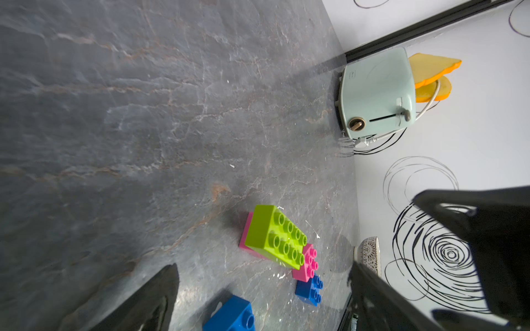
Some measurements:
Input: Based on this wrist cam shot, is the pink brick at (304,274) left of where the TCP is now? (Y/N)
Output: N
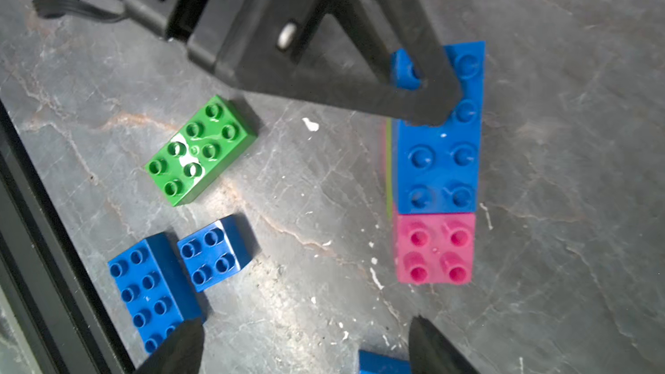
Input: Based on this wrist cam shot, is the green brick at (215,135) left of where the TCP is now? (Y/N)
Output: Y
